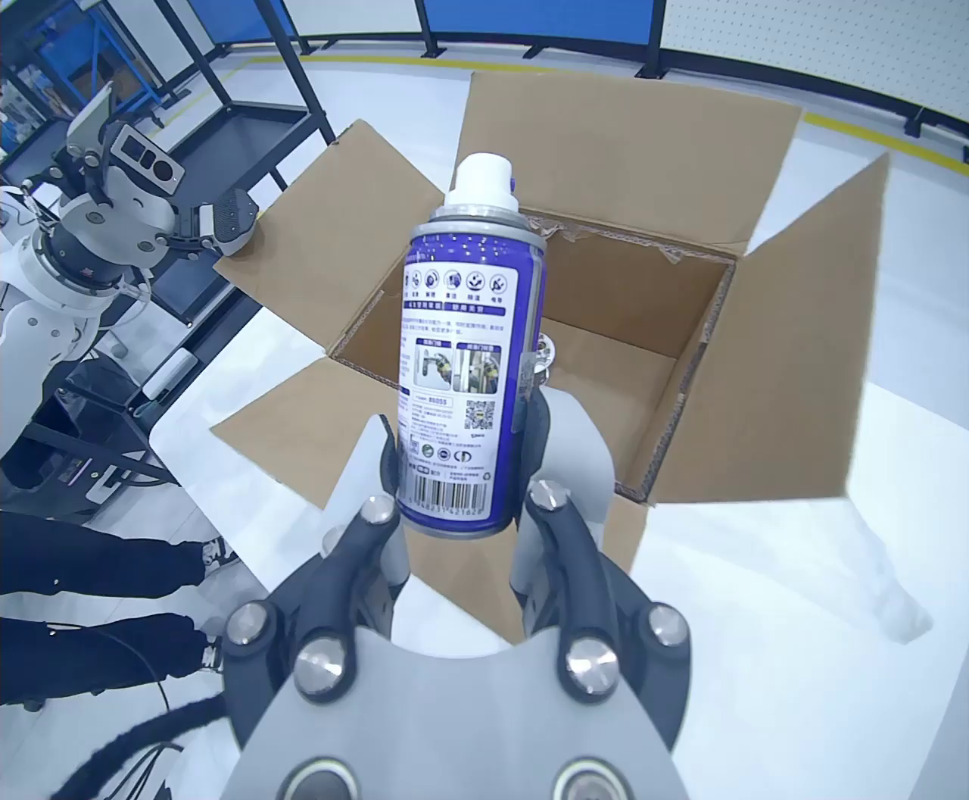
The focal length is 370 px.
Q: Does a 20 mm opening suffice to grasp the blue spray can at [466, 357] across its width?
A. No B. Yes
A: A
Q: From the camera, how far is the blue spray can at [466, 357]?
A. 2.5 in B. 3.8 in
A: B
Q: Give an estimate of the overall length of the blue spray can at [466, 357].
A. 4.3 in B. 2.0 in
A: A
